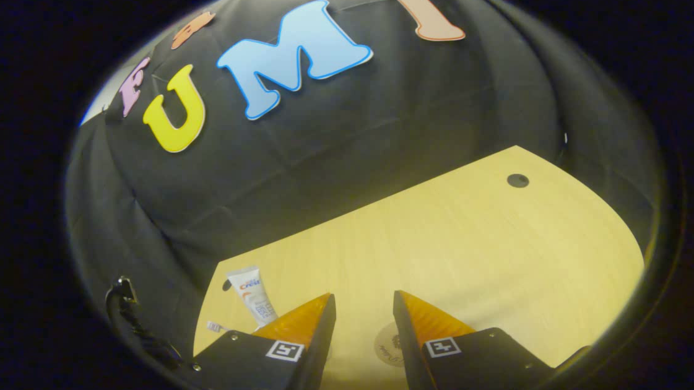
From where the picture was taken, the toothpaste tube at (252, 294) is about 18.4 cm away.
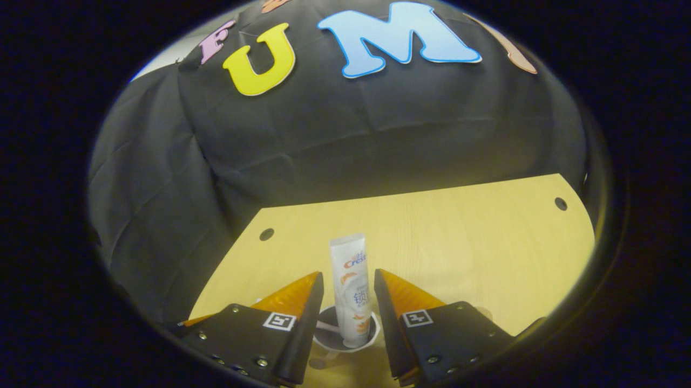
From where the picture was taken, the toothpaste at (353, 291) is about 12.1 cm away.
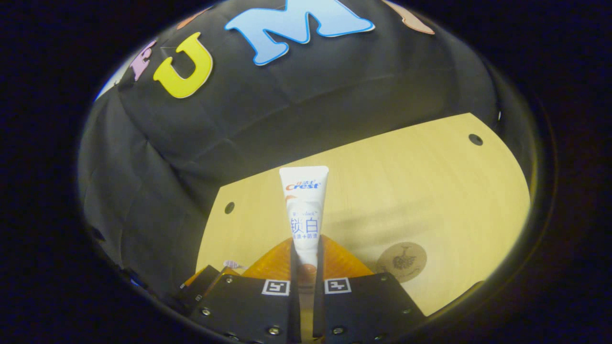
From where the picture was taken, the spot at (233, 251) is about 36.7 cm away.
